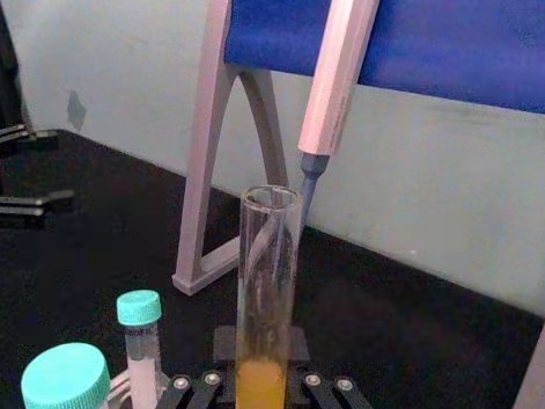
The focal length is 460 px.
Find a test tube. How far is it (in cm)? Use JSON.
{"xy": [266, 278], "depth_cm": 12.3}
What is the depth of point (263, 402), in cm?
13.9
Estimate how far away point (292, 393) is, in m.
0.135
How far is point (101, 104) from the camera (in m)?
0.759
